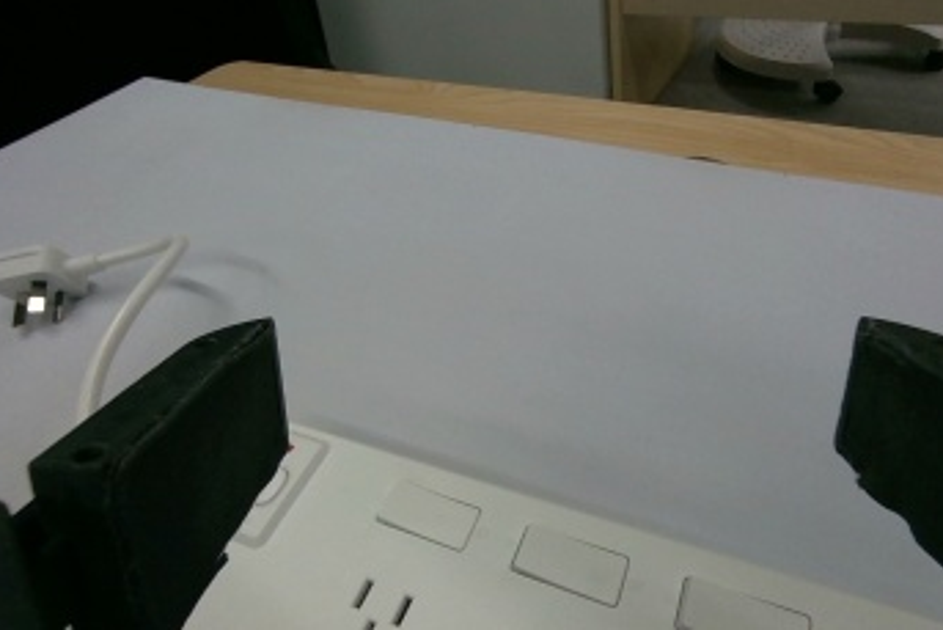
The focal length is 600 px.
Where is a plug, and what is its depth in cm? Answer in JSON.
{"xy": [37, 279], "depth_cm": 30.4}
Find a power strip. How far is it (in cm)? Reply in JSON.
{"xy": [386, 543], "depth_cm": 17.1}
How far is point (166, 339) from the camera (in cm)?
29.0
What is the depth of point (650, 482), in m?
0.20
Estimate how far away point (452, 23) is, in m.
1.48
